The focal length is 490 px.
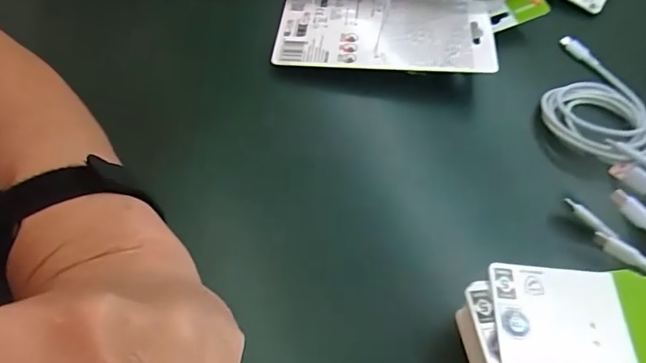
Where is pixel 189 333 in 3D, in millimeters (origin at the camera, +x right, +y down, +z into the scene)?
(-36, 40, 133)

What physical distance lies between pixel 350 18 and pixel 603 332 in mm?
310

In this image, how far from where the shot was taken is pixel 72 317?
0.396ft

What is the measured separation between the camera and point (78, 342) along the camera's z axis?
0.118 metres

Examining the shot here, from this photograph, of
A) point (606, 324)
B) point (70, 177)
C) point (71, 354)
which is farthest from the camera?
point (606, 324)

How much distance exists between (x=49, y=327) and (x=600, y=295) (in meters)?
0.254

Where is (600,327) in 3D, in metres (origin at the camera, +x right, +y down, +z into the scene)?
(0.140, 0.073, 0.249)

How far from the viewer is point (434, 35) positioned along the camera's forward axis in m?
0.406

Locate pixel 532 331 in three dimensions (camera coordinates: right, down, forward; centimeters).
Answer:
(10.5, 7.5, 24.8)

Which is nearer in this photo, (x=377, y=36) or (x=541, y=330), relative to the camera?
(x=541, y=330)

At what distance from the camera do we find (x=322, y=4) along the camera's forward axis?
1.438 feet

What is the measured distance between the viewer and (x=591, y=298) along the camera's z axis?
25.8cm

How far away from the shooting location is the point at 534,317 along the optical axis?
252 mm

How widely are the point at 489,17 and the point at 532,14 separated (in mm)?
36

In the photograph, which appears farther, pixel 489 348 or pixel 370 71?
pixel 370 71

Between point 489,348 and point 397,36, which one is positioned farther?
point 397,36

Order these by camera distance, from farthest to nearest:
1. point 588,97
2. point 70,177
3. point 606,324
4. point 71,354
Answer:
1. point 588,97
2. point 606,324
3. point 70,177
4. point 71,354

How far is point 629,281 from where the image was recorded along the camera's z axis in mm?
263

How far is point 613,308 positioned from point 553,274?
0.032 m

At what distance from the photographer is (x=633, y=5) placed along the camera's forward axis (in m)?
0.576

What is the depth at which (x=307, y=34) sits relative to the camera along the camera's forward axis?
420 mm

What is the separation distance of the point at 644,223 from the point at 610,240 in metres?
0.022
